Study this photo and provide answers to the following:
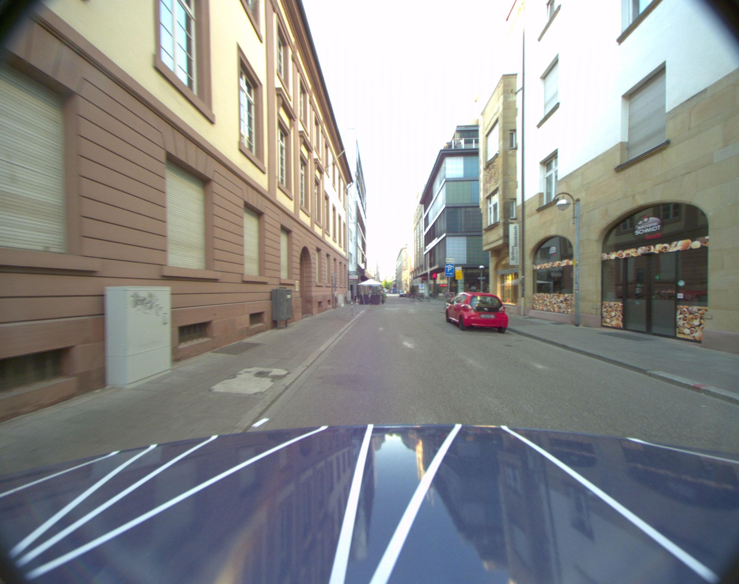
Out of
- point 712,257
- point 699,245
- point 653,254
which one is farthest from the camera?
point 653,254

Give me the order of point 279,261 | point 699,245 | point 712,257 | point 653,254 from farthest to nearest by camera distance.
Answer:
point 279,261 → point 653,254 → point 699,245 → point 712,257

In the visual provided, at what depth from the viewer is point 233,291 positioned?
7.08 meters

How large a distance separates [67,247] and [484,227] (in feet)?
59.1

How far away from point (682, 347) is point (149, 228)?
1193 cm

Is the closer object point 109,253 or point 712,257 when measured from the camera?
point 109,253

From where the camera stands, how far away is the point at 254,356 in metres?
6.33

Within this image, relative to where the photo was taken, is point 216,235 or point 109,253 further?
point 216,235

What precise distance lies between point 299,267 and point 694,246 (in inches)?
565

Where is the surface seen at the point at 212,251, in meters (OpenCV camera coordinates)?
(-3.79, -1.05, 6.23)

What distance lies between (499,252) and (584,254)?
6.92m

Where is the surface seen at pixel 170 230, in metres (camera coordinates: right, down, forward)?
(-4.09, -1.30, 5.29)

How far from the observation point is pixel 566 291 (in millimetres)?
12831

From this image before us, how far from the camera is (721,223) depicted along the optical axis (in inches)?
218

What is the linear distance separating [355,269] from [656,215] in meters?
30.3

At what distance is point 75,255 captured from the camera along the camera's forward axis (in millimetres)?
3465

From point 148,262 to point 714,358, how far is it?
11380mm

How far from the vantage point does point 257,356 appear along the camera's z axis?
20.9 ft

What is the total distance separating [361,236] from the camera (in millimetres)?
42510

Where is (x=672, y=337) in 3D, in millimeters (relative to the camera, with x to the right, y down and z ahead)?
(7879, 1100, 6774)

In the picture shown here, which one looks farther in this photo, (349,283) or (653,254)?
(349,283)

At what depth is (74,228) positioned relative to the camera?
11.4ft

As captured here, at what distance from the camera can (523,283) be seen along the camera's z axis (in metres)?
13.4
